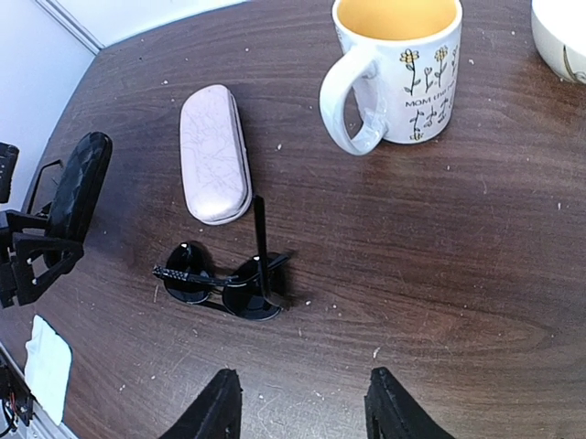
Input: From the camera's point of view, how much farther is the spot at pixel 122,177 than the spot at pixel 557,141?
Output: Estimated 15.9 cm.
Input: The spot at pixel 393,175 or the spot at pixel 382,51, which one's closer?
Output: That would be the spot at pixel 382,51.
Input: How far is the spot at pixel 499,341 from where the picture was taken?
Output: About 18.5 cm.
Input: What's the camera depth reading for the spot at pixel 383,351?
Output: That's 21.2 cm.
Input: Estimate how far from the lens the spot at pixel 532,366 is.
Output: That's 16.8 cm.
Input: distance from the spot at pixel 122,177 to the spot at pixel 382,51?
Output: I'd say 35.6 cm.
